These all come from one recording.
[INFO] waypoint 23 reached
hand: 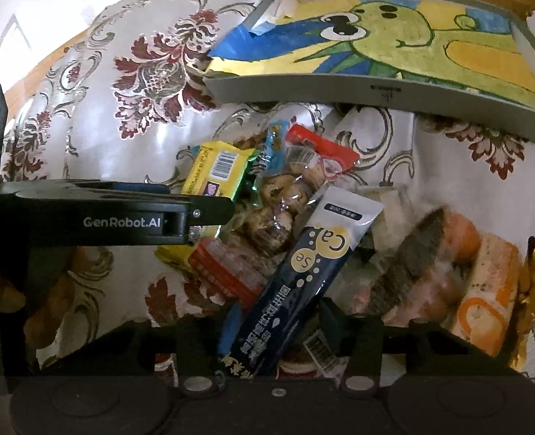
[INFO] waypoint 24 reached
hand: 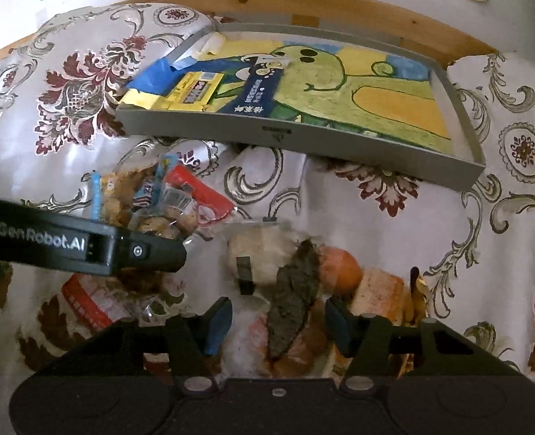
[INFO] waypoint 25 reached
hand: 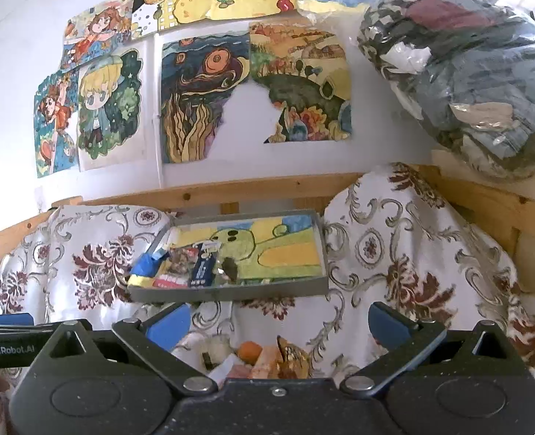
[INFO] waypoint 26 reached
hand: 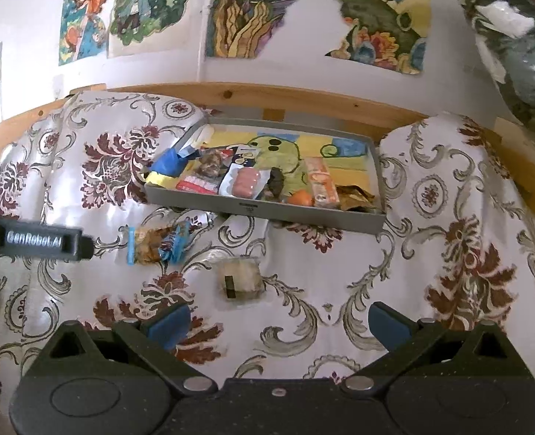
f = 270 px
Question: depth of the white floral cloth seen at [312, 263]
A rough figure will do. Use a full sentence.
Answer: The white floral cloth seen at [312, 263] has a depth from the camera of 35 cm.

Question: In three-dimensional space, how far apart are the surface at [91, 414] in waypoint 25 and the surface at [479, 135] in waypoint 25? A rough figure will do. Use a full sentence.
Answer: From the surface at [91, 414] in waypoint 25 to the surface at [479, 135] in waypoint 25 it is 53 cm.

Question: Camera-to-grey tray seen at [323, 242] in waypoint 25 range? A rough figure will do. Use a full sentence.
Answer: The range from the camera to the grey tray seen at [323, 242] in waypoint 25 is 50 cm.

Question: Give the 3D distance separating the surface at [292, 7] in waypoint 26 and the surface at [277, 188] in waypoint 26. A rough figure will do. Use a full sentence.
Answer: The Euclidean distance from the surface at [292, 7] in waypoint 26 to the surface at [277, 188] in waypoint 26 measures 47 cm.

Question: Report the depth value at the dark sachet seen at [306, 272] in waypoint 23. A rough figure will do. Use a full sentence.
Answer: The dark sachet seen at [306, 272] in waypoint 23 sits 17 cm from the camera.

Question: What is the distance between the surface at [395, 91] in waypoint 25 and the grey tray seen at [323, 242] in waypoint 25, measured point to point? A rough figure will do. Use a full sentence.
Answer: The estimated distance from the grey tray seen at [323, 242] in waypoint 25 to the surface at [395, 91] in waypoint 25 is 40 cm.

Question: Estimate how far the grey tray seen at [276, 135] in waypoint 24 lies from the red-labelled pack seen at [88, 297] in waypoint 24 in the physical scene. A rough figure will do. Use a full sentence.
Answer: Measured in 3D, the distance from the red-labelled pack seen at [88, 297] in waypoint 24 to the grey tray seen at [276, 135] in waypoint 24 is 19 cm.

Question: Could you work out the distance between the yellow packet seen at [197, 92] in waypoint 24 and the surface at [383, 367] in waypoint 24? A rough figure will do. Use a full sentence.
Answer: The 3D distance between the yellow packet seen at [197, 92] in waypoint 24 and the surface at [383, 367] in waypoint 24 comes to 29 cm.

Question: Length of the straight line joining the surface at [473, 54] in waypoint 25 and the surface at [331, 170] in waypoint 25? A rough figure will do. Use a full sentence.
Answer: The vector from the surface at [473, 54] in waypoint 25 to the surface at [331, 170] in waypoint 25 has a length of 49 cm.

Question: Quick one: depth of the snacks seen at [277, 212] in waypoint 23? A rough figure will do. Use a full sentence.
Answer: From where the picture was taken, the snacks seen at [277, 212] in waypoint 23 is about 19 cm away.

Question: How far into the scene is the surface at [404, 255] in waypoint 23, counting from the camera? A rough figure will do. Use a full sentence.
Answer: From the lens, the surface at [404, 255] in waypoint 23 is about 15 cm away.

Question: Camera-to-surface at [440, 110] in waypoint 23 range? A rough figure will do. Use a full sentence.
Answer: Measured from the camera, the surface at [440, 110] in waypoint 23 is 17 cm away.

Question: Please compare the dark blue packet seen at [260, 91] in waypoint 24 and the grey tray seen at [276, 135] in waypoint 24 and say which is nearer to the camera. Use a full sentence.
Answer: In the depth comparison of the dark blue packet seen at [260, 91] in waypoint 24 and the grey tray seen at [276, 135] in waypoint 24, the closer one is the grey tray.

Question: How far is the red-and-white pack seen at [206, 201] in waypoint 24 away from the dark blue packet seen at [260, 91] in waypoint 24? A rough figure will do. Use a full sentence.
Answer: The segment joining the red-and-white pack seen at [206, 201] in waypoint 24 and the dark blue packet seen at [260, 91] in waypoint 24 has a length of 14 cm.

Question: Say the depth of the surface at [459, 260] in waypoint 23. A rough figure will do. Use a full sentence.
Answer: The distance from the camera to the surface at [459, 260] in waypoint 23 is 14 cm.

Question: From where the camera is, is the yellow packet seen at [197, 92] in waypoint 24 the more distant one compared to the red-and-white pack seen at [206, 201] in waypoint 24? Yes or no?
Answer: yes

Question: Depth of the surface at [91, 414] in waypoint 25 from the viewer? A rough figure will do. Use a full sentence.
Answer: The surface at [91, 414] in waypoint 25 has a depth from the camera of 4 cm.

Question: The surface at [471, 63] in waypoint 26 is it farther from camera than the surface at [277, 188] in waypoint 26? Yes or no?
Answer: yes

